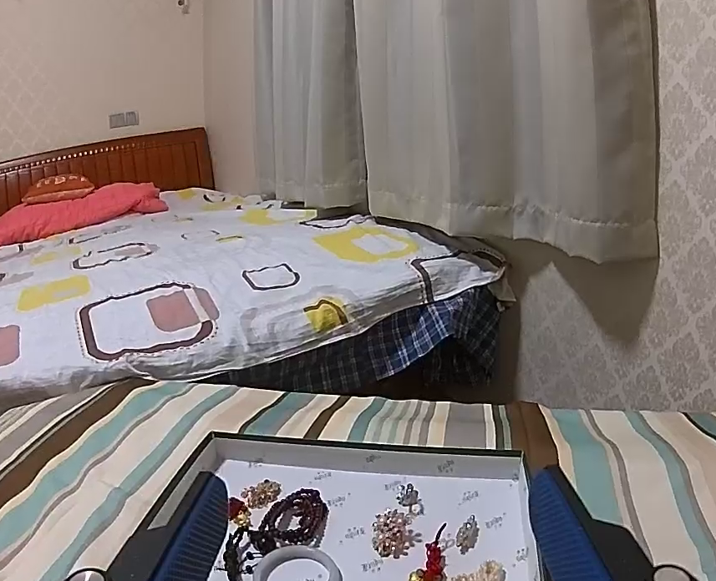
Is the surface at column 167, row 371 farther from the camera than the surface at column 171, row 168, or is it the other way around?
Options: the surface at column 171, row 168 | the surface at column 167, row 371
the surface at column 171, row 168

Is it the case that the surface at column 41, row 138 lies farther from the camera than the surface at column 182, row 129?
Options: No | Yes
No

Depth-wise, which is further back, the surface at column 178, row 203 or the surface at column 172, row 284?
Options: the surface at column 172, row 284 | the surface at column 178, row 203
the surface at column 178, row 203

Quick one: depth of the surface at column 140, row 282?
Options: 177 cm | 105 cm
105 cm

